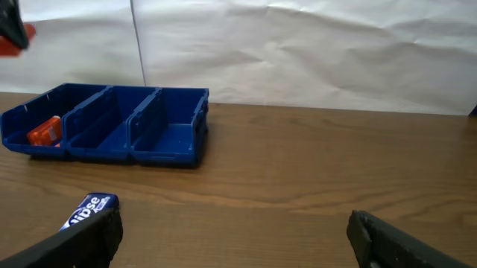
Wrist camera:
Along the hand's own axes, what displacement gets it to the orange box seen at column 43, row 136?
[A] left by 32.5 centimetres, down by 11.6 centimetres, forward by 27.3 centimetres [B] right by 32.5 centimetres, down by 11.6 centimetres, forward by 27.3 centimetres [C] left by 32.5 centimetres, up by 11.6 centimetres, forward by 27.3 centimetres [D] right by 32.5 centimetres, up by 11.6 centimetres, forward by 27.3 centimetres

[A] left by 32.5 centimetres, down by 11.6 centimetres, forward by 27.3 centimetres

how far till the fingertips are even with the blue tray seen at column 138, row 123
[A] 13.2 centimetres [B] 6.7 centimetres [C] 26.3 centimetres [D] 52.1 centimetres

[C] 26.3 centimetres

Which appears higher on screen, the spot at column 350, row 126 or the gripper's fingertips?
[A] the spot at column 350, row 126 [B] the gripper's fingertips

[A] the spot at column 350, row 126

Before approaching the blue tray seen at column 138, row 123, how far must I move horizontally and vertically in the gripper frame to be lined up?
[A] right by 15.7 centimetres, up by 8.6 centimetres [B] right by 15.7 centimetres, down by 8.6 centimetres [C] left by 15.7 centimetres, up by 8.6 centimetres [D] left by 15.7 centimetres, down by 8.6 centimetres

[D] left by 15.7 centimetres, down by 8.6 centimetres

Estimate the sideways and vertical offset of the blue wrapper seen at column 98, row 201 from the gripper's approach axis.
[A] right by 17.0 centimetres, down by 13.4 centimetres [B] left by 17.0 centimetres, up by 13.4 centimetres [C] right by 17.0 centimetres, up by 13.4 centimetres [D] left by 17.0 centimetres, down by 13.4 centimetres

[D] left by 17.0 centimetres, down by 13.4 centimetres

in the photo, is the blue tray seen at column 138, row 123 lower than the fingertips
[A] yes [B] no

[B] no

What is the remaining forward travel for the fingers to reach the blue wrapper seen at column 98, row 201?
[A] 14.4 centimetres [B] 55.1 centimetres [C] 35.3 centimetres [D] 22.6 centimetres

[A] 14.4 centimetres

